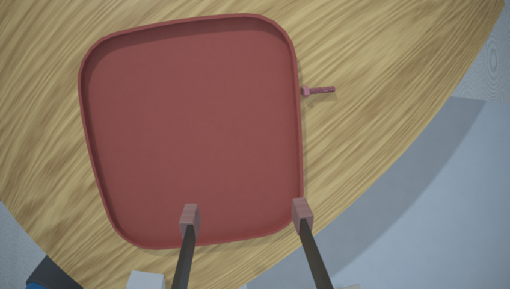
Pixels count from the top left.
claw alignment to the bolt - right: 6.9 cm, up: 6.8 cm
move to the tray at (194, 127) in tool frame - left: 4.3 cm, up: 3.7 cm, forward: 7.2 cm
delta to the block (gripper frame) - left: 11.9 cm, down: 13.0 cm, forward: 3.3 cm
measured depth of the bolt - 20.8 cm
